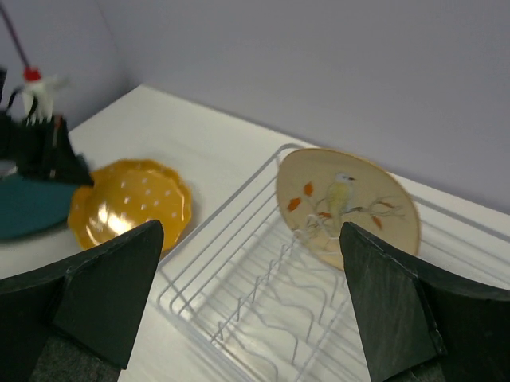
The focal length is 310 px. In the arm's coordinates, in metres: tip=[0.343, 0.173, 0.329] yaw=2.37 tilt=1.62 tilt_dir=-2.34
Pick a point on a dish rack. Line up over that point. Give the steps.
Dish rack: at (239, 318)
Where the gripper would land: (275, 378)
Error right in the picture: about -0.048 m
Error up in the picture: about 0.073 m
Picture right, in the arm's axes = (cos(yaw), sin(yaw)) = (cos(2.37), sin(2.37)) = (-0.717, 0.697)
Picture up, in the arm's axes = (-sin(yaw), cos(yaw)) = (-0.697, -0.717)
Move = error right * picture right + error up * picture up = -0.048 * (-0.717, 0.697) + 0.073 * (-0.697, -0.717) = (-0.016, -0.086) m
Goal = tip + move = (0.343, 0.173) + (-0.016, -0.086) = (0.327, 0.087) m
Distance to move = sqrt((-0.016)^2 + (-0.086)^2) = 0.087 m
Lined up before moving (within 0.02 m)? 0.087 >= 0.02, so no
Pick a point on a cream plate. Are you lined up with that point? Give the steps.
Cream plate: at (347, 203)
Where the gripper would land: (275, 378)
Error right in the picture: about 0.099 m
Error up in the picture: about 0.171 m
Picture right, in the arm's axes = (cos(yaw), sin(yaw)) = (cos(2.37), sin(2.37)) = (-0.717, 0.697)
Picture up, in the arm's axes = (-sin(yaw), cos(yaw)) = (-0.697, -0.717)
Move = error right * picture right + error up * picture up = 0.099 * (-0.717, 0.697) + 0.171 * (-0.697, -0.717) = (-0.190, -0.054) m
Goal = tip + move = (0.343, 0.173) + (-0.190, -0.054) = (0.153, 0.119) m
Distance to move = sqrt((-0.190)^2 + (-0.054)^2) = 0.198 m
Lined up (within 0.02 m)? 0.198 >= 0.02, so no
